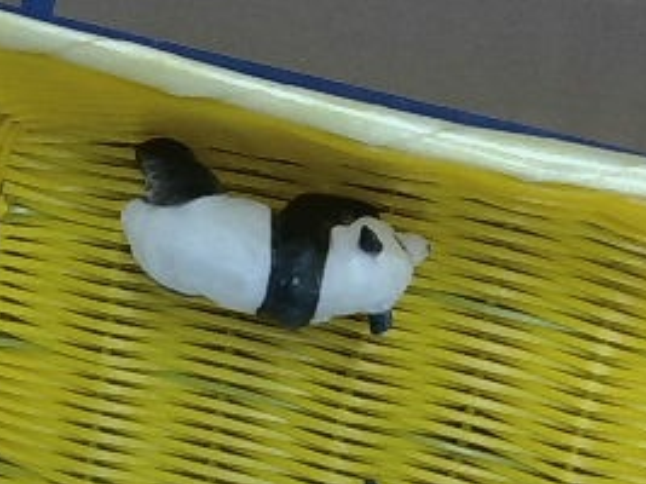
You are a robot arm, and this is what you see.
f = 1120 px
Depth estimate for the spot at (584, 107), please. [meters] Leave out the unit.
0.328

Estimate the camera's range to the spot at (465, 366). [meters] Leave out the unit.
0.338

Compare the spot at (175, 252) with the spot at (134, 286): which one is closer to the camera?
spot at (175, 252)

Compute the depth of the spot at (560, 424) in camera coordinates. [meters] Leave out the unit.
0.340

Would the spot at (545, 298) be more than 0.22 meters from the camera in this shot? Return a boolean.
True

How far from the camera would you say the spot at (615, 444) is (meters)? Leave out the unit.
0.338

distance the spot at (615, 444) and the spot at (545, 298)
[meters] Leave out the unit.
0.049

